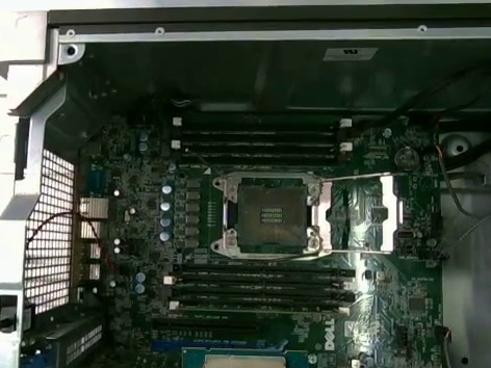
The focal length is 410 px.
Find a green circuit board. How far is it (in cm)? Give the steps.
Pixel: (373, 341)
Edge pixels: (102, 283), (440, 288)
Size in pixels = √((440 − 102)² + (288 − 283)²) = 338 px
Real size ≈ 28.7 cm
Distance = focal length × real size ÷ size in pixels = 410 × 28.7 ÷ 338 = 34.8 cm
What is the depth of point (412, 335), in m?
0.340
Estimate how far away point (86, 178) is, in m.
0.357
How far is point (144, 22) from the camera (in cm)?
22.2
